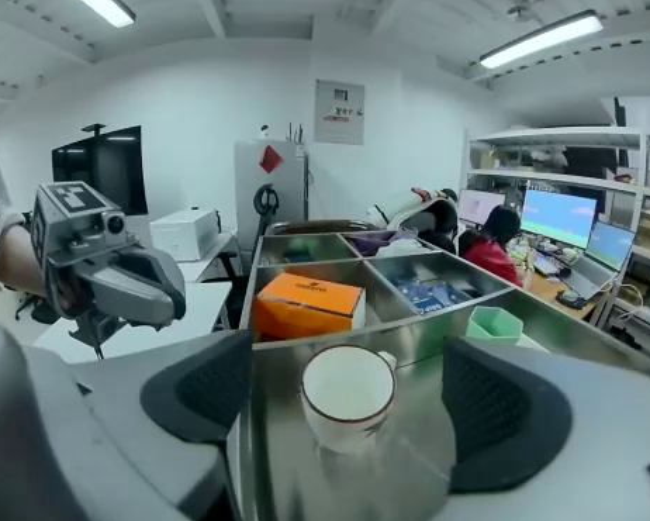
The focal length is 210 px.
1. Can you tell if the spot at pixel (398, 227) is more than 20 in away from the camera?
yes
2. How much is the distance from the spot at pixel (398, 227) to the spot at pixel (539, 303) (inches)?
about 24.1 in
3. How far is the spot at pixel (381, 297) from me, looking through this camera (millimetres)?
about 364 mm
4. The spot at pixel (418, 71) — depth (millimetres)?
about 1661 mm
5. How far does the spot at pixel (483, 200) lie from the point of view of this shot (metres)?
about 1.740 m
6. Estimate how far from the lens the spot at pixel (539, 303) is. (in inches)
about 9.7 in
